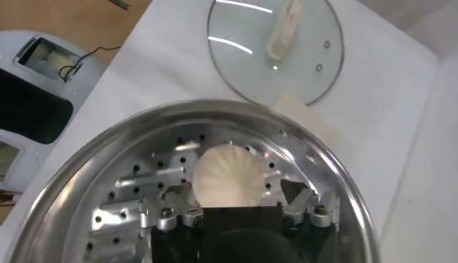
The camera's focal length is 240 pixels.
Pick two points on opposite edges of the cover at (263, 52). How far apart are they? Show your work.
True size ≈ 26.8 cm
Opposite edges: (211, 52), (343, 52)
Apparent size = 343 − 211 = 132 px
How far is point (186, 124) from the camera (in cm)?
25.7
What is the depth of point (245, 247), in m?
0.123
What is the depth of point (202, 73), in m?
0.432
